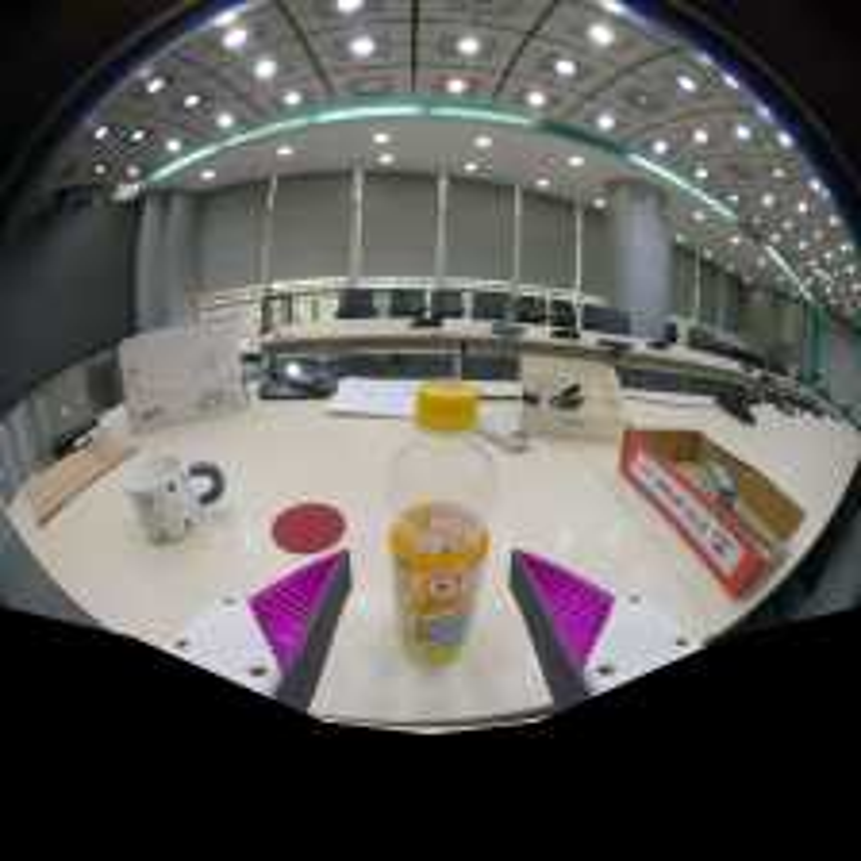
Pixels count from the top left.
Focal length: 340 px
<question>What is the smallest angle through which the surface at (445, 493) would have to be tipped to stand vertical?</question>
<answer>27°</answer>
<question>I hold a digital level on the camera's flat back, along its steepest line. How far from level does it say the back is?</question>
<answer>66°</answer>
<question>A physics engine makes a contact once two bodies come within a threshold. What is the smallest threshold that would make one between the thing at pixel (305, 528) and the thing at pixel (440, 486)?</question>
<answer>15.4 cm</answer>
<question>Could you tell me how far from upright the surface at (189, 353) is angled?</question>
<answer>1°</answer>
